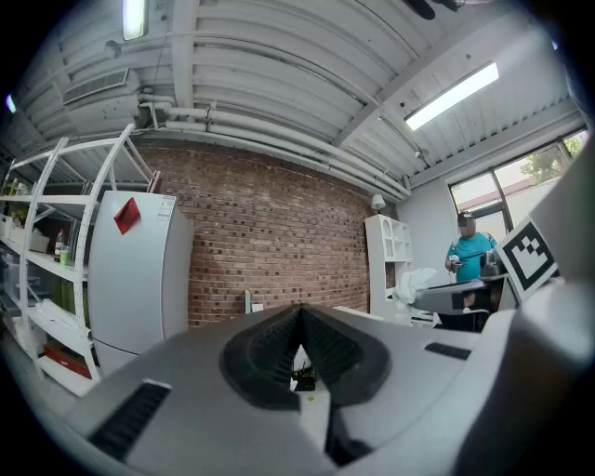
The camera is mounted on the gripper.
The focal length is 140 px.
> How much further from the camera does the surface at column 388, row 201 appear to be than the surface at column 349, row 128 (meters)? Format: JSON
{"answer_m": 1.17}
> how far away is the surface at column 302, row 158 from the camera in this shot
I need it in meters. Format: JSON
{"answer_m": 1.53}
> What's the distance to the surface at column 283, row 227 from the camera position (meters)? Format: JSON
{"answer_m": 1.43}
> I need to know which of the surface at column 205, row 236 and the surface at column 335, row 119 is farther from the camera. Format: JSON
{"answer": "surface at column 335, row 119"}
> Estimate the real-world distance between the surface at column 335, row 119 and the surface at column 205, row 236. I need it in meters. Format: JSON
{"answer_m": 1.87}
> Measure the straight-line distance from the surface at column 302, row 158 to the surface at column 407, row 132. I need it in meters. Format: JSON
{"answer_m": 1.55}
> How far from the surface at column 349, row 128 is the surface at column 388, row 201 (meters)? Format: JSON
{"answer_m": 1.78}
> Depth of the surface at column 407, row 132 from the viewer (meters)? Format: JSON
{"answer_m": 1.35}
